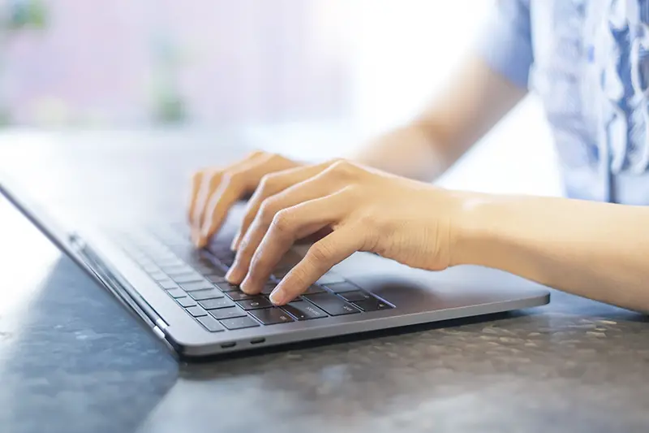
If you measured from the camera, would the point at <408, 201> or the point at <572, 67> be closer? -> the point at <408, 201>
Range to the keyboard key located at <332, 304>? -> ~66.3 centimetres
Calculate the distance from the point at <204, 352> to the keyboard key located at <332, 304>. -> ~9.2 centimetres
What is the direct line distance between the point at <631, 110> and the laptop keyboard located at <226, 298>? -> ~37.0 centimetres
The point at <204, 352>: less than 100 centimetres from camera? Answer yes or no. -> yes
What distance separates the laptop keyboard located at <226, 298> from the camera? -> ~67.1 centimetres
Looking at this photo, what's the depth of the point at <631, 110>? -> ~87.9 centimetres
